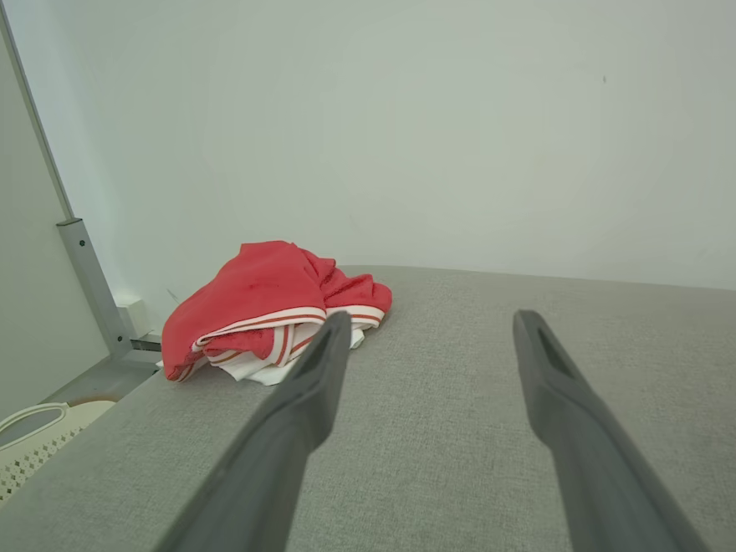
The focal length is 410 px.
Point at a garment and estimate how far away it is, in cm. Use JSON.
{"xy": [258, 308], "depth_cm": 34.9}
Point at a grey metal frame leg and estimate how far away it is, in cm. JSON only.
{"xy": [93, 288], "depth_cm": 85.9}
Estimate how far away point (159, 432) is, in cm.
31.0
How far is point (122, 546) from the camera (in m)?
0.232
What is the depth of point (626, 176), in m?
0.611
